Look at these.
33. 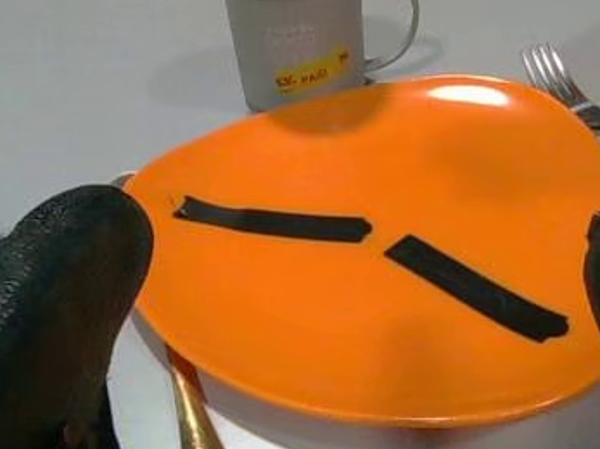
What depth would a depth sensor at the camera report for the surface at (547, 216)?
30.5 centimetres

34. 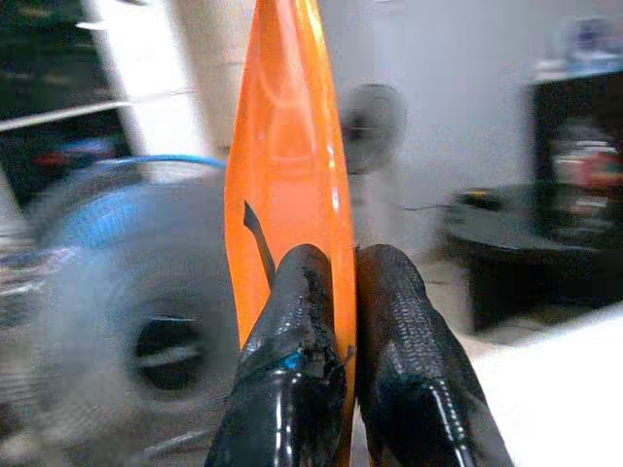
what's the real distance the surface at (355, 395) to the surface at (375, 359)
0.9 centimetres

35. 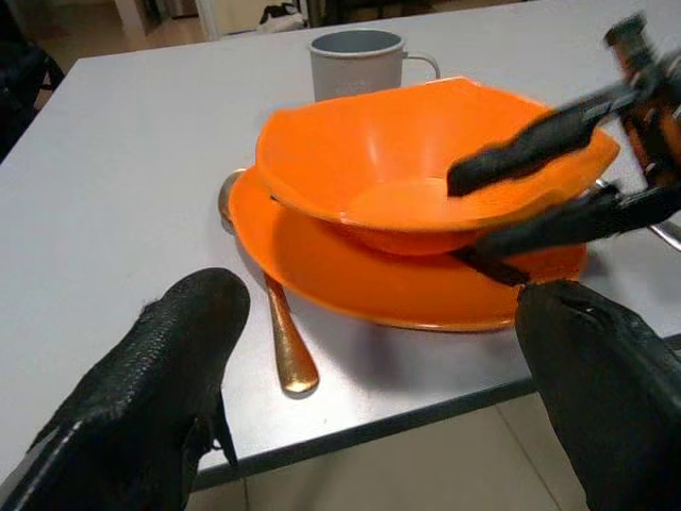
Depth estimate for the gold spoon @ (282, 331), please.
22.4 centimetres

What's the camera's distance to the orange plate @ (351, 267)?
24.8 centimetres

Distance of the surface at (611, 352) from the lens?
6.8 centimetres

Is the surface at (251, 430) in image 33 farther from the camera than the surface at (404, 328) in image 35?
Yep

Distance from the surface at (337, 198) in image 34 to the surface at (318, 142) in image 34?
1.1 centimetres

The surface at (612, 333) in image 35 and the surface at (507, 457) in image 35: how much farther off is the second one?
76.2 centimetres

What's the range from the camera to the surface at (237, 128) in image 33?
37.4 centimetres

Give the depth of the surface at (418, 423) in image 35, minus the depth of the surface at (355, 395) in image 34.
12.6 centimetres

